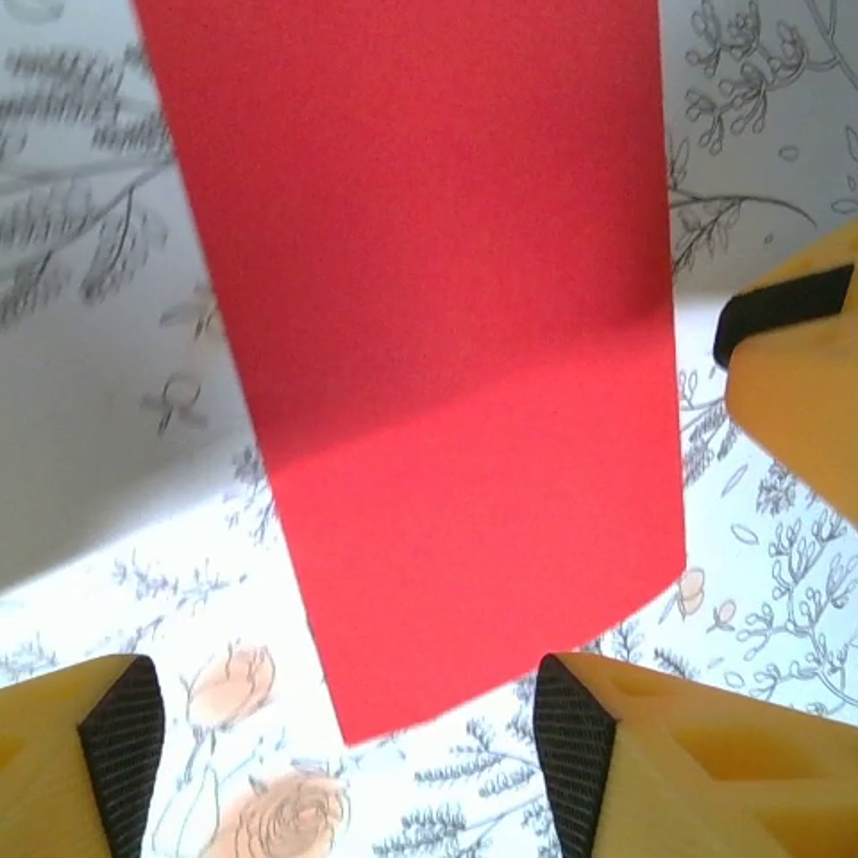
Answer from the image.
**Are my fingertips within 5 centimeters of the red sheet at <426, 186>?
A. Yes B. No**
B. No

